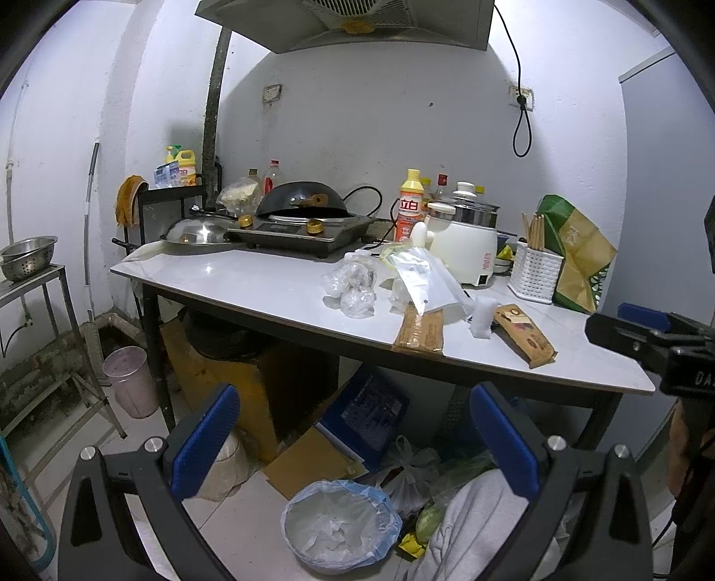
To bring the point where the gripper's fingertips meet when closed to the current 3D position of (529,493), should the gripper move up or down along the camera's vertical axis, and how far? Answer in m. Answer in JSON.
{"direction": "down", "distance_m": 0.021}

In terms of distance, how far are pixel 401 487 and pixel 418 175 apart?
735 millimetres

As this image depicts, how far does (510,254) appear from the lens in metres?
0.645

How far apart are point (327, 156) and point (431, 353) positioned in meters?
0.913

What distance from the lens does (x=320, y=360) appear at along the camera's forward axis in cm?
97.7

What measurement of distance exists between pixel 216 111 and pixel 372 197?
2.882ft

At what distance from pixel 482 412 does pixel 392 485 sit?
2.022 ft

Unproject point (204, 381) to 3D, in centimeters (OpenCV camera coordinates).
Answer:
(-45.8, 23.6, 73.6)

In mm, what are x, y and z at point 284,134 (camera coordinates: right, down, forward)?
(-284, -711, 958)

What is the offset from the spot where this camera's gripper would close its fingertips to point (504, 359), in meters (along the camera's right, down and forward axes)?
(0.197, 0.035, 0.184)

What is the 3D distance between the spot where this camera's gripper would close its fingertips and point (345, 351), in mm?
244

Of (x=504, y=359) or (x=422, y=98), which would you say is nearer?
(x=504, y=359)

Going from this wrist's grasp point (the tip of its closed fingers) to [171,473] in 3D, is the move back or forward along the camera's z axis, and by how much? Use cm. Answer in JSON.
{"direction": "back", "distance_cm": 7.5}

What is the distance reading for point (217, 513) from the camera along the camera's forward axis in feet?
1.999

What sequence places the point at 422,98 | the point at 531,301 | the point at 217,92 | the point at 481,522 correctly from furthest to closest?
the point at 217,92 > the point at 422,98 > the point at 531,301 > the point at 481,522

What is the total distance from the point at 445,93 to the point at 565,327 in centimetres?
84.7

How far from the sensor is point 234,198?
0.857m

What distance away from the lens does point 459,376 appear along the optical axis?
0.325 metres

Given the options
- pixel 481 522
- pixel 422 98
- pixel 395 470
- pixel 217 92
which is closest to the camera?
pixel 481 522

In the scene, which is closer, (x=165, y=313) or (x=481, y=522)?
(x=481, y=522)

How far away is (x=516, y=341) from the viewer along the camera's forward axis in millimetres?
324

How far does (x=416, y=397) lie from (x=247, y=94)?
4.728ft

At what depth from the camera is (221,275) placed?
52.6 centimetres

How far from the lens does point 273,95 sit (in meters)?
0.897

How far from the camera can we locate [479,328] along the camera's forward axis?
36.0 centimetres

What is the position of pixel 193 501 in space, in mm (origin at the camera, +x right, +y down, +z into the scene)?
(-534, 654, 625)

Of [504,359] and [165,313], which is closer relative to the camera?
[504,359]
